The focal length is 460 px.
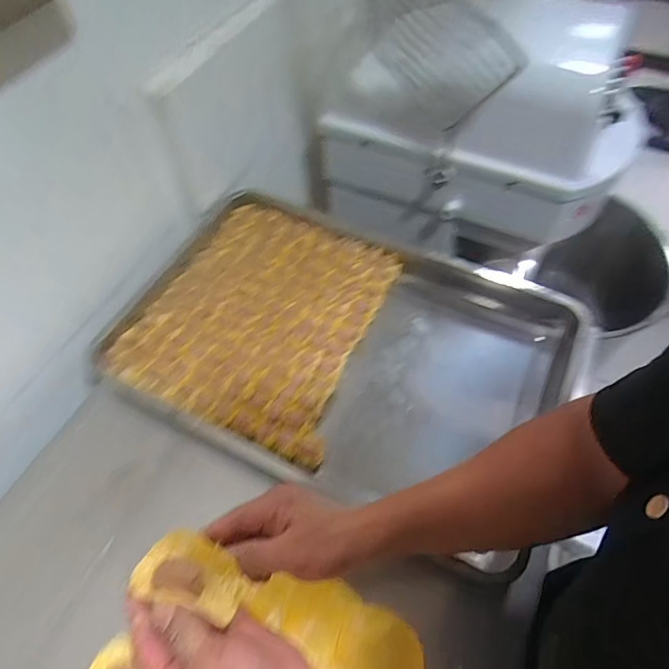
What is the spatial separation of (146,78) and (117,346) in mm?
595

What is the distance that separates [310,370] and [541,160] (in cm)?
58.4

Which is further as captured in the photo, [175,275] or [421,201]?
[421,201]

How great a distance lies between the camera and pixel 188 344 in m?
0.628

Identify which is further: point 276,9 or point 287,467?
point 276,9

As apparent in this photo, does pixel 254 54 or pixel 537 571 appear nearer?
pixel 537 571

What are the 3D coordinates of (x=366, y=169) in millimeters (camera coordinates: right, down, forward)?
(60, -308, 858)

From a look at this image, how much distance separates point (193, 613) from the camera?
342mm

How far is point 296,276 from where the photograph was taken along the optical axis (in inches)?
27.28

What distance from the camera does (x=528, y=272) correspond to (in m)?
1.340

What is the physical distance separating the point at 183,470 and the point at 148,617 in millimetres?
238

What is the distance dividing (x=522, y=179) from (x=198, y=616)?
73.6 cm

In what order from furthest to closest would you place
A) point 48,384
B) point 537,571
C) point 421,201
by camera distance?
point 421,201
point 48,384
point 537,571

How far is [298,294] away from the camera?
68.0 centimetres

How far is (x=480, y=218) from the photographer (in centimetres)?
83.1

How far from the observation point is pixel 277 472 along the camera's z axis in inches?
21.05

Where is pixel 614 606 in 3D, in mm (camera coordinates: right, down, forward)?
(244, 238, 402)

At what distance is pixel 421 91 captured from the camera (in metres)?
0.695

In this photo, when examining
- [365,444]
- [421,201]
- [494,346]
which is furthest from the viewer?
[421,201]

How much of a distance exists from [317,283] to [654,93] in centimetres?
234.3

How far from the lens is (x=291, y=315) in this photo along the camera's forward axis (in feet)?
2.176

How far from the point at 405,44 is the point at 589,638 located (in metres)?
0.715

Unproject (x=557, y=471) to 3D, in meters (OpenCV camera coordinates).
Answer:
(0.185, 0.114, 0.382)
